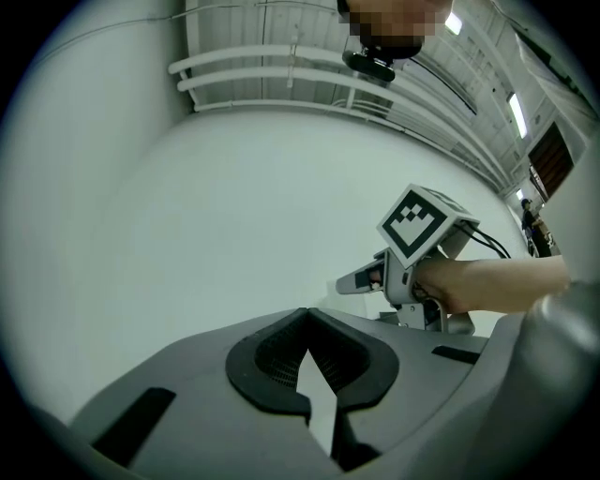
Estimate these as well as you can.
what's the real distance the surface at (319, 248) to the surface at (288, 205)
176 millimetres
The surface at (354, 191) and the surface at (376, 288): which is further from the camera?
The surface at (354, 191)
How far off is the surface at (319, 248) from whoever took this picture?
396 millimetres
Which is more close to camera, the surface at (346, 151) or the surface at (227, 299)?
The surface at (227, 299)
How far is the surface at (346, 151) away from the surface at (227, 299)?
862 millimetres
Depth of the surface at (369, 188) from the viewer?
560 millimetres
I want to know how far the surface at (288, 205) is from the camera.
456 millimetres
